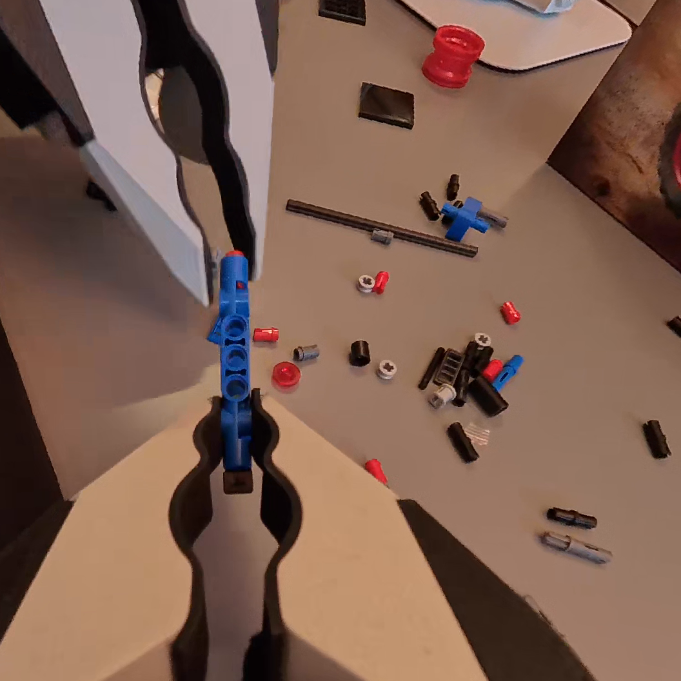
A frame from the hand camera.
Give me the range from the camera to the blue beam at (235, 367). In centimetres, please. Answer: 13
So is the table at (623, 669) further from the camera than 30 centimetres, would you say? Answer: no
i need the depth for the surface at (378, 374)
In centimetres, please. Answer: 22
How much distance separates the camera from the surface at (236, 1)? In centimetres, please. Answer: 18
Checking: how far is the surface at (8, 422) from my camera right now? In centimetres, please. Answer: 15
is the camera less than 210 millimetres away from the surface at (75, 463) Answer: yes
